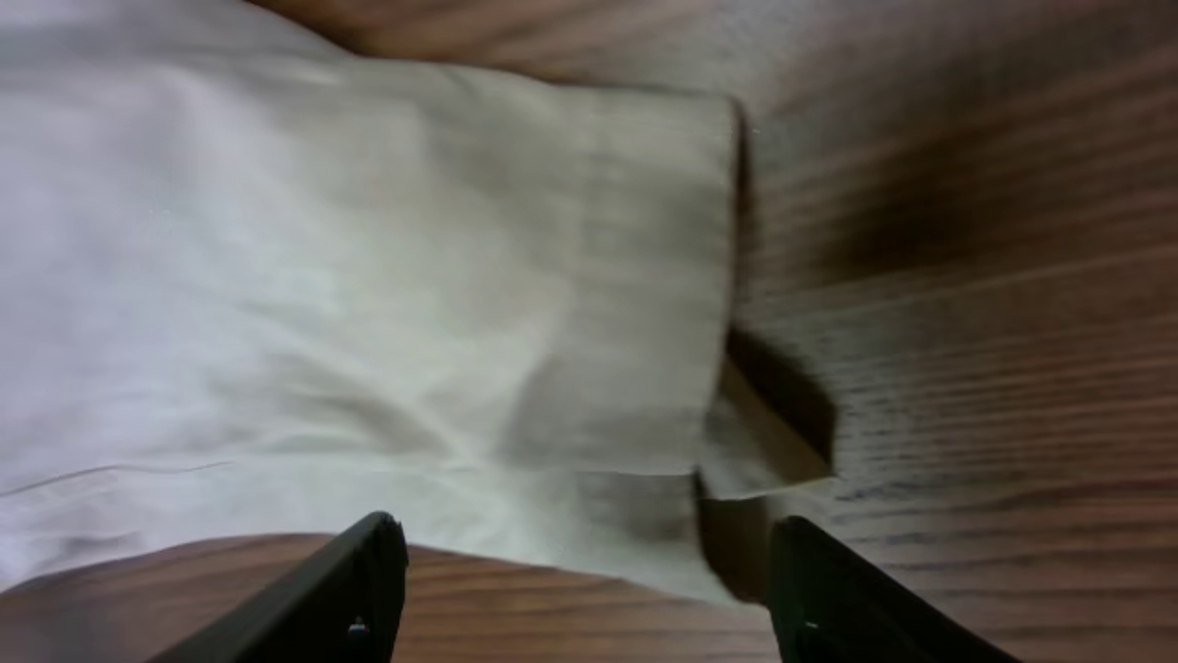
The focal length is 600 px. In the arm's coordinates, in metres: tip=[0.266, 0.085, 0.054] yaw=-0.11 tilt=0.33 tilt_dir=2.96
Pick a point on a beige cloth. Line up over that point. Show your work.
Beige cloth: at (365, 264)
Going straight down, the gripper lands at: (666, 374)
Gap right in the image ≈ -0.082 m
Gap up in the image ≈ 0.022 m
Image right, in the arm's axes = (cos(yaw), sin(yaw)) = (cos(-0.11), sin(-0.11)) = (0.994, -0.110)
Image up, in the arm's axes = (-sin(yaw), cos(yaw)) = (0.110, 0.994)
Move = gap right * image right + gap up * image up = -0.082 * (0.994, -0.110) + 0.022 * (0.110, 0.994) = (-0.079, 0.031) m
Goal = tip + move = (0.266, 0.085) + (-0.079, 0.031) = (0.187, 0.116) m
Length of the move = sqrt((-0.079)^2 + 0.031^2) = 0.085 m
Lined up before the move (within 0.02 m)? 0.085 >= 0.02, so no
